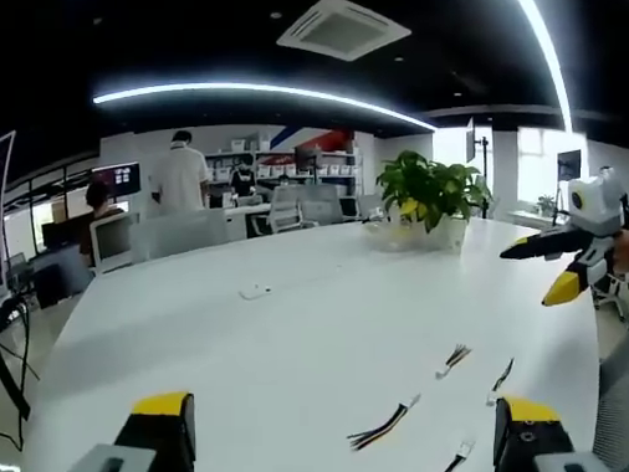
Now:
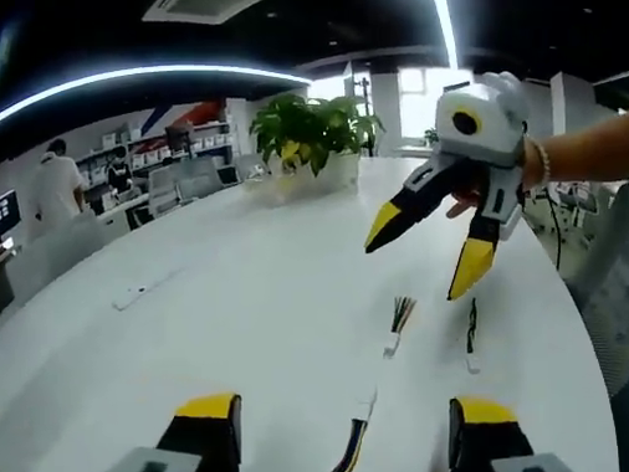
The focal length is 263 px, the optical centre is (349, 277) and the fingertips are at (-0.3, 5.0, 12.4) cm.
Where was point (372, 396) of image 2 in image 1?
[416, 396]
